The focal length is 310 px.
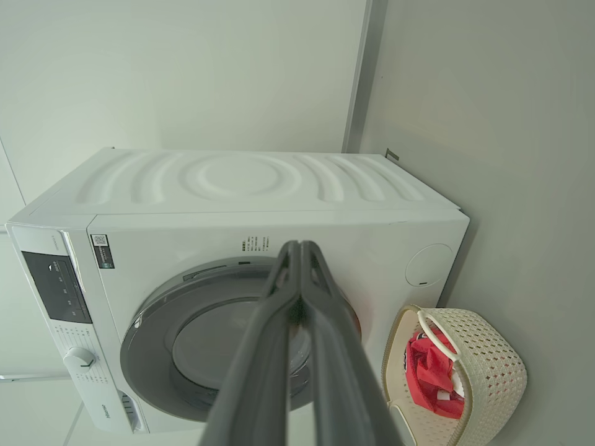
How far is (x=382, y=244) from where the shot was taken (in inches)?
21.77

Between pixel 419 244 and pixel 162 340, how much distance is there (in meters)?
0.508

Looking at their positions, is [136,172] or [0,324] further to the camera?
[0,324]

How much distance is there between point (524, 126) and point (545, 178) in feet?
0.331

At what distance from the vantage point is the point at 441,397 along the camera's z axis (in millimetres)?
530

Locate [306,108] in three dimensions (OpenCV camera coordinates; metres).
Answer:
(0.025, -0.357, 0.977)

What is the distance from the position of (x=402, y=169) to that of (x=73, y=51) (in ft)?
3.119

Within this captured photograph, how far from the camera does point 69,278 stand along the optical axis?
0.532 metres

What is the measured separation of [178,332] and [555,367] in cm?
61.9

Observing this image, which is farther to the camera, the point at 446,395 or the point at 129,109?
the point at 129,109

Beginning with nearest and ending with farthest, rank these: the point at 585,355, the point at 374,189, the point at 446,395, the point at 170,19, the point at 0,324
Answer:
the point at 585,355 < the point at 446,395 < the point at 374,189 < the point at 170,19 < the point at 0,324

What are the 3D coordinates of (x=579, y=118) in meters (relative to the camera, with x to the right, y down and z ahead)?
(0.388, -0.144, 0.425)

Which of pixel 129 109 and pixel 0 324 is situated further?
pixel 0 324

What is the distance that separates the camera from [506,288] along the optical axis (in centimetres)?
51.3

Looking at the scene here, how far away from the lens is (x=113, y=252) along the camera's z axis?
0.514m

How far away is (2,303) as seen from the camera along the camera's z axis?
108.9cm

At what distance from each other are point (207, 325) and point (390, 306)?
1.208ft

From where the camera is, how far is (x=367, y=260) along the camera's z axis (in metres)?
0.557

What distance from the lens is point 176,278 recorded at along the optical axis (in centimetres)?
51.8

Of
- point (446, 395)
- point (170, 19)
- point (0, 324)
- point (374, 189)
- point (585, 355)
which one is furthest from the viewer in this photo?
point (0, 324)

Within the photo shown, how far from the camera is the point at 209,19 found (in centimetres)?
82.2

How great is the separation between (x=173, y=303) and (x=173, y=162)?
414 mm

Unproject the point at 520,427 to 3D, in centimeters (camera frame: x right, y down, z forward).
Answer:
(35.2, 32.0, 44.8)
